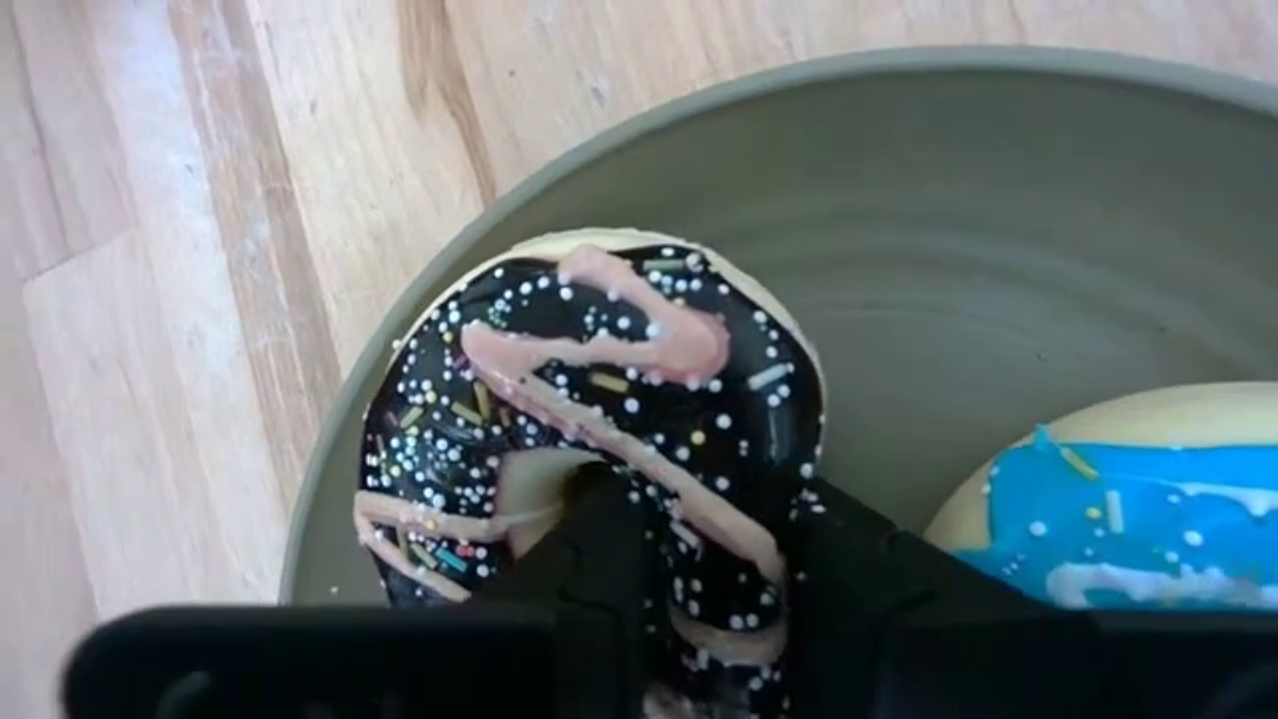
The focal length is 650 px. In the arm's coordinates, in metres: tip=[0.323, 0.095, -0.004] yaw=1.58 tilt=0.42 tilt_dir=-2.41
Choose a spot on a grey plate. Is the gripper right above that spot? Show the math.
Grey plate: pixel (959, 220)
Spot straight below the gripper: (705, 471)
Offset right in the image ~ 0.037 m
Offset up in the image ~ 0.041 m
Image right, in the arm's axes = (cos(yaw), sin(yaw)) = (cos(1.58), sin(1.58)) = (-0.009, 1.000)
Image up, in the arm's axes = (-sin(yaw), cos(yaw)) = (-1.000, -0.009)
Move = offset right * image right + offset up * image up = 0.037 * (-0.009, 1.000) + 0.041 * (-1.000, -0.009) = (-0.041, 0.037) m
Target = tip + move = (0.323, 0.095) + (-0.041, 0.037) = (0.282, 0.132) m
Length of the move = sqrt((-0.041)**2 + 0.037**2) = 0.055 m
Lined up (within 0.02 m)? 0.055 >= 0.02, so no
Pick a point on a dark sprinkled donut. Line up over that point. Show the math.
Dark sprinkled donut: pixel (598, 400)
Spot straight below the gripper: (705, 471)
Offset right in the image ~ -0.008 m
Offset up in the image ~ 0.015 m
Image right, in the arm's axes = (cos(yaw), sin(yaw)) = (cos(1.58), sin(1.58)) = (-0.009, 1.000)
Image up, in the arm's axes = (-sin(yaw), cos(yaw)) = (-1.000, -0.009)
Move = offset right * image right + offset up * image up = -0.008 * (-0.009, 1.000) + 0.015 * (-1.000, -0.009) = (-0.015, -0.008) m
Target = tip + move = (0.323, 0.095) + (-0.015, -0.008) = (0.308, 0.087) m
Length of the move = sqrt((-0.015)**2 + (-0.008)**2) = 0.017 m
Lined up before moving (within 0.02 m)? 0.017 < 0.02, so yes
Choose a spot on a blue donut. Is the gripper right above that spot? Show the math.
Blue donut: pixel (1119, 498)
Spot straight below the gripper: (705, 471)
Offset right in the image ~ 0.050 m
Offset up in the image ~ 0.007 m, after correcting for the viewing angle (in raw pixels, the point is below the landing spot)
Image right, in the arm's axes = (cos(yaw), sin(yaw)) = (cos(1.58), sin(1.58)) = (-0.009, 1.000)
Image up, in the arm's axes = (-sin(yaw), cos(yaw)) = (-1.000, -0.009)
Move = offset right * image right + offset up * image up = 0.050 * (-0.009, 1.000) + 0.007 * (-1.000, -0.009) = (-0.007, 0.050) m
Target = tip + move = (0.323, 0.095) + (-0.007, 0.050) = (0.316, 0.145) m
Length of the move = sqrt((-0.007)**2 + 0.050**2) = 0.050 m
Lined up (within 0.02 m)? 0.050 >= 0.02, so no
